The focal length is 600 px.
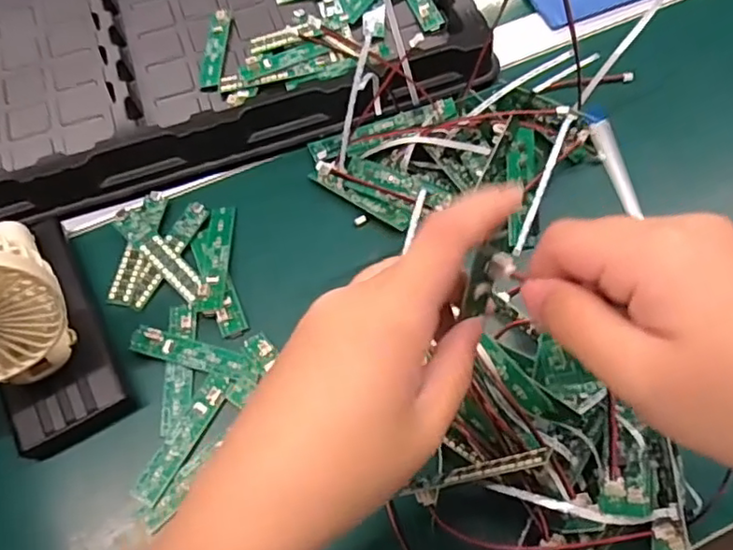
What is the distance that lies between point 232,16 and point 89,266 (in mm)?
244

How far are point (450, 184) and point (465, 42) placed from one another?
0.117 metres

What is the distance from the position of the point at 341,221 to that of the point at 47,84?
0.887ft

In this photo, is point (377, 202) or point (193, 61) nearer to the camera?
point (377, 202)

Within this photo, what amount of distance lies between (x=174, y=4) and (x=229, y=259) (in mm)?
257

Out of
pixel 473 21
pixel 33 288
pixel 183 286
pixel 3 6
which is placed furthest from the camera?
pixel 3 6

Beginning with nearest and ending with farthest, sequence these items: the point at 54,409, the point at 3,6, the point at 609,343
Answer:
the point at 609,343
the point at 54,409
the point at 3,6

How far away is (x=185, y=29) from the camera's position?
20.01 inches

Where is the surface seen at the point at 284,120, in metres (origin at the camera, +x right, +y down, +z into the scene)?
(-0.061, -0.115, 0.448)

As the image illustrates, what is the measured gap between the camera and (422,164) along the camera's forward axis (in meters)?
0.442

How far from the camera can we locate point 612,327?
182mm

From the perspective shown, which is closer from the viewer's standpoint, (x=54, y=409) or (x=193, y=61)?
(x=54, y=409)

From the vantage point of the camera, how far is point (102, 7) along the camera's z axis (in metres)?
0.489

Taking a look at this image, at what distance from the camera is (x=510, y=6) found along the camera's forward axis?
1.719 feet

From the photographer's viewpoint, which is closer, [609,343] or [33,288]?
[609,343]

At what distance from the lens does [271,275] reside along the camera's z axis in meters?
0.412

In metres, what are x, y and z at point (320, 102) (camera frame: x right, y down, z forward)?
(-0.034, -0.127, 0.447)

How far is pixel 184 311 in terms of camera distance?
40.1 cm

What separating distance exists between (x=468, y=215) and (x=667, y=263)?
59 mm

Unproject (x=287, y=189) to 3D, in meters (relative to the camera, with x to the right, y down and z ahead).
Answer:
(-0.057, -0.062, 0.439)

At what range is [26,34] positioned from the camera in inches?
19.98

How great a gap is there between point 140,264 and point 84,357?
0.242 ft

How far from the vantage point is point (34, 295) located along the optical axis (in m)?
0.294
